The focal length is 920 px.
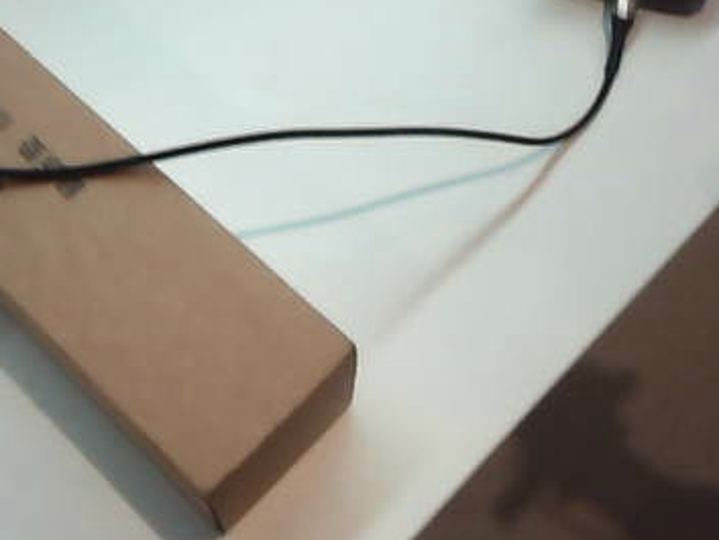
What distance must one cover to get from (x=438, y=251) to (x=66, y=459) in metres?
0.163

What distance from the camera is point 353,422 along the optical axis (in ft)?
1.133

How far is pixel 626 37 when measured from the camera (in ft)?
1.405

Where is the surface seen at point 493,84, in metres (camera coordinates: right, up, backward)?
(0.060, 0.083, -0.412)

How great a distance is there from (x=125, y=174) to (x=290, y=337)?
80 millimetres

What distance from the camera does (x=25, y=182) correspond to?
0.984ft

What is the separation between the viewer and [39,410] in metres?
0.336

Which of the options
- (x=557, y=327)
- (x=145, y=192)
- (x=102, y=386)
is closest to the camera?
(x=102, y=386)

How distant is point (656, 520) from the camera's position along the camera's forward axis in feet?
3.608

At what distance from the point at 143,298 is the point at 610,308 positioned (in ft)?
0.612

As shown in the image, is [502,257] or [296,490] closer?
[296,490]

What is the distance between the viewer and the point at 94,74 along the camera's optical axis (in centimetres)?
39.7

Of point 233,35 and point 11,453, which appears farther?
point 233,35

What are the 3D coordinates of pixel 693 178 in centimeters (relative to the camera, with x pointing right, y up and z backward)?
(14.0, 3.9, -40.1)

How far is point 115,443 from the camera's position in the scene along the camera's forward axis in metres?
0.334

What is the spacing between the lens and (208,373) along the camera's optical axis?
280mm

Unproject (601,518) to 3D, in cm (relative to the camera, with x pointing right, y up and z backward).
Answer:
(27.4, -28.2, -109.5)

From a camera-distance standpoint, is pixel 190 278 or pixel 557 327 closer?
pixel 190 278

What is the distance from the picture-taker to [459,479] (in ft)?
1.118

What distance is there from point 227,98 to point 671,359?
3.004 ft

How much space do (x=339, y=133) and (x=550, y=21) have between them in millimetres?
119

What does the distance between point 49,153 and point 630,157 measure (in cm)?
24.1

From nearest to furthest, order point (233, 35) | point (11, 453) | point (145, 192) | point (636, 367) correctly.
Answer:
point (145, 192) → point (11, 453) → point (233, 35) → point (636, 367)
